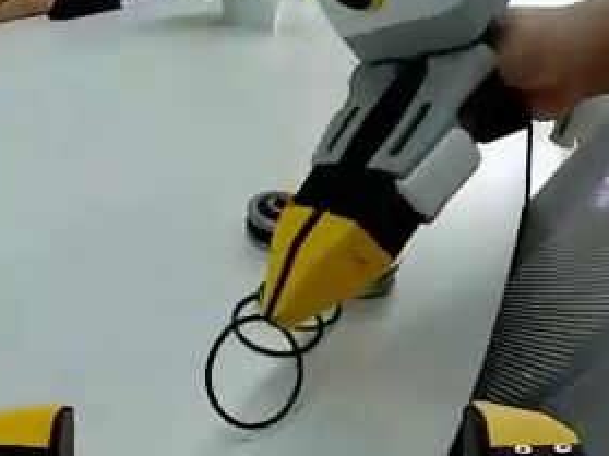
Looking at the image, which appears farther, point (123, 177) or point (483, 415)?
point (123, 177)

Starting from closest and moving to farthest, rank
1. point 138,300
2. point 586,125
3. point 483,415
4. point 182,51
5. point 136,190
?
point 483,415
point 138,300
point 136,190
point 182,51
point 586,125

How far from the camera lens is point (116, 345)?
197 mm

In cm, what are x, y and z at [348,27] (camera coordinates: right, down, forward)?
(2.0, -8.8, 18.9)

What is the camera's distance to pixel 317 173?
0.207 meters

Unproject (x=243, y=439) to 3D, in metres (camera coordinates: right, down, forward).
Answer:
(-0.024, 0.085, 0.169)

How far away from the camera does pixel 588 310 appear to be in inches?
8.47

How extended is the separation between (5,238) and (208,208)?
137mm

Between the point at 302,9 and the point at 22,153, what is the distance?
3.620ft

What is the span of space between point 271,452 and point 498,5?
0.202 meters

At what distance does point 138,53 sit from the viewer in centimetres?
64.6

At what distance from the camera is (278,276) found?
185 mm

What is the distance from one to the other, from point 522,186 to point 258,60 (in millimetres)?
438

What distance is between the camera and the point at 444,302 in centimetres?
25.3

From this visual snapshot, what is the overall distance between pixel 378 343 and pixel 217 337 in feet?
0.259

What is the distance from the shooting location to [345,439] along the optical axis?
175 millimetres

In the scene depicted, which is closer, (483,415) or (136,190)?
(483,415)

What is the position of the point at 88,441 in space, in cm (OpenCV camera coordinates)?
(-8.4, 8.6, 15.4)

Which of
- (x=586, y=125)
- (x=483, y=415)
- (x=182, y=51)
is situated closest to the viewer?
(x=483, y=415)

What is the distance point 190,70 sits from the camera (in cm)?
57.9

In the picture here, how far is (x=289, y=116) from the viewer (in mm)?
466

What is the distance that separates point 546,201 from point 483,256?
0.101 metres

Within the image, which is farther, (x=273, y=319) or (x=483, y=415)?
(x=273, y=319)
